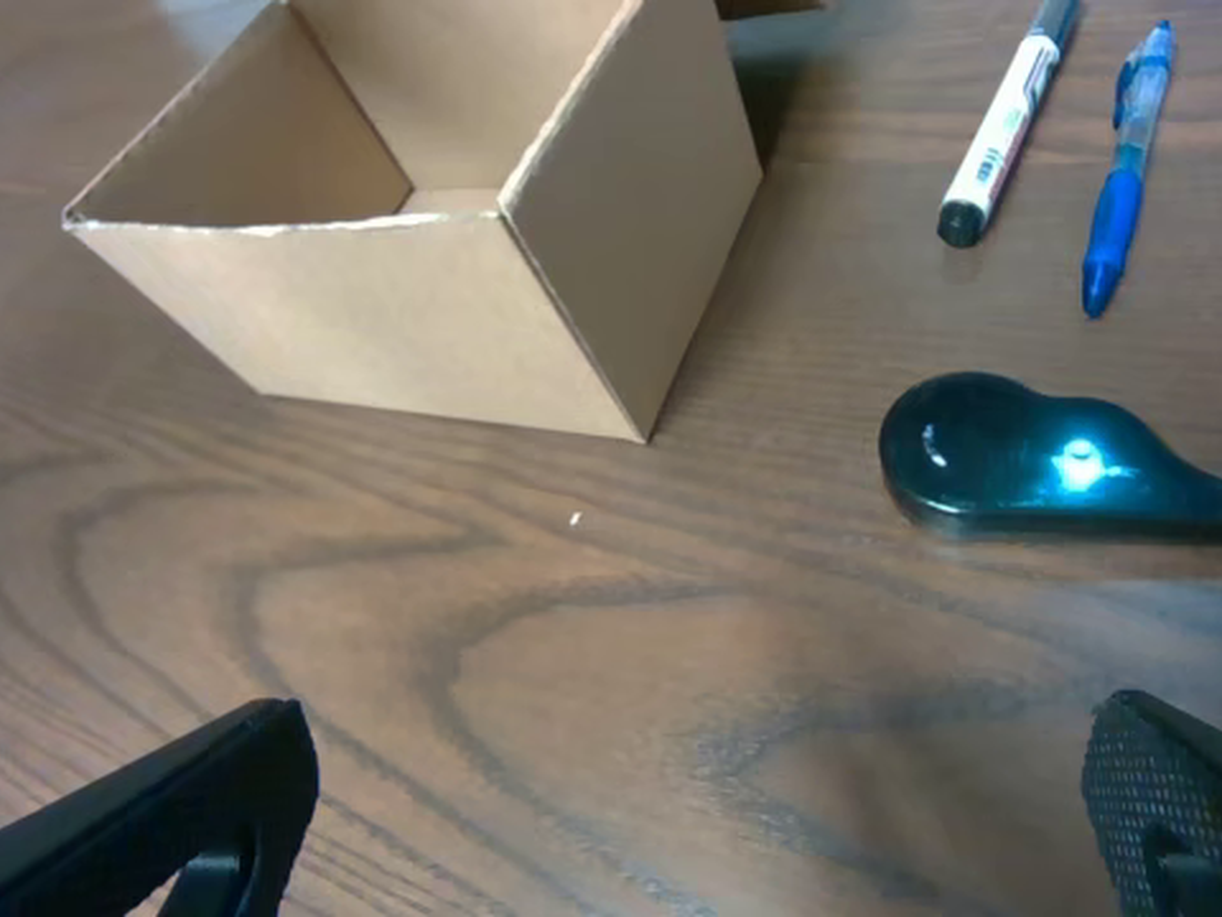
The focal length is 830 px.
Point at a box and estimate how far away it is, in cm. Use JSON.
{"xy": [411, 118], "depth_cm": 37.3}
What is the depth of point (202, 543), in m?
0.31
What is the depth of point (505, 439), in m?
0.29
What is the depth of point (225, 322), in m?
0.29
